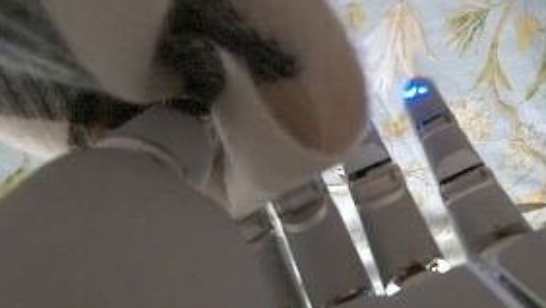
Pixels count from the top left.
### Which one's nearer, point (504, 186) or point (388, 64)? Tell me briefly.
It's point (388, 64).

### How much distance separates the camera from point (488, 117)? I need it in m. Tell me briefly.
Roughly 0.572 meters from the viewpoint.

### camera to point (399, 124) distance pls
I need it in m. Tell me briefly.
Close to 0.552 meters.

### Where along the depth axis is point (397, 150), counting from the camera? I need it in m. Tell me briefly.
Roughly 0.565 meters.

